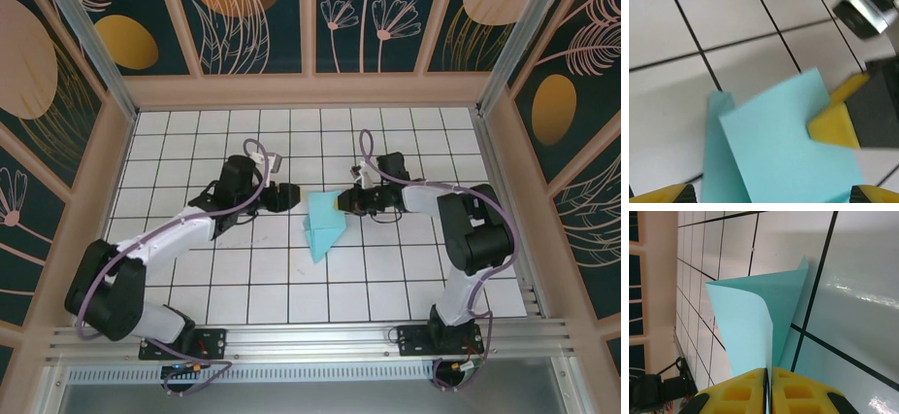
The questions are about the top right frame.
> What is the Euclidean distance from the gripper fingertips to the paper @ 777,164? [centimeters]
11.8 cm
